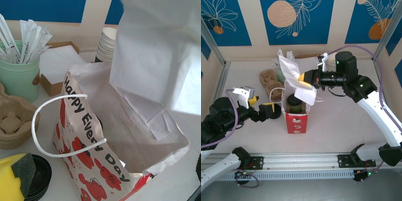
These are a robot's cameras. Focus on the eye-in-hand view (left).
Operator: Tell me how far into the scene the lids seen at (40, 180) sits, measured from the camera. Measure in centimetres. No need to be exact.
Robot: 36 cm
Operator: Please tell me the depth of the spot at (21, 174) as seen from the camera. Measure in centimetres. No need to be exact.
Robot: 9 cm
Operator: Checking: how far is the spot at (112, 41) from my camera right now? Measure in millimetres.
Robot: 562 mm
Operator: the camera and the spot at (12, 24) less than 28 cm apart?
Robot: no
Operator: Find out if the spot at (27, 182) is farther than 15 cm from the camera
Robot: no
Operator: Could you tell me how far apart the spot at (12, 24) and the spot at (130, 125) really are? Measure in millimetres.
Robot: 534 mm
